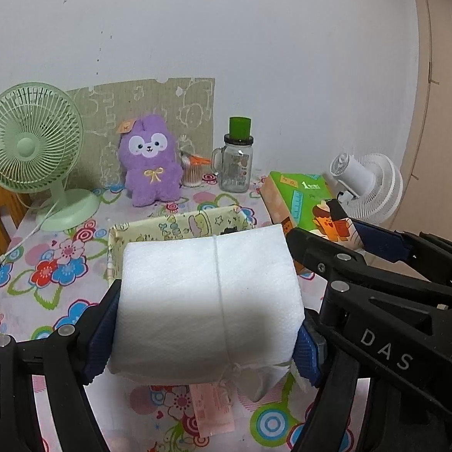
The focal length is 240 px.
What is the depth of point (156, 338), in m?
0.080
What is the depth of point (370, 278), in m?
0.071
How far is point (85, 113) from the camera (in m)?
0.501
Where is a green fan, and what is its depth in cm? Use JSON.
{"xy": [32, 160], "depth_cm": 32.4}
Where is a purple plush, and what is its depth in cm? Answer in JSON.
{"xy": [151, 164], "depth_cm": 50.9}
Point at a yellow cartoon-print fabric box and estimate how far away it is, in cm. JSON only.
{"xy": [167, 225], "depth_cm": 33.3}
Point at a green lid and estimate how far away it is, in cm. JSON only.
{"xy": [239, 128], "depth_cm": 50.8}
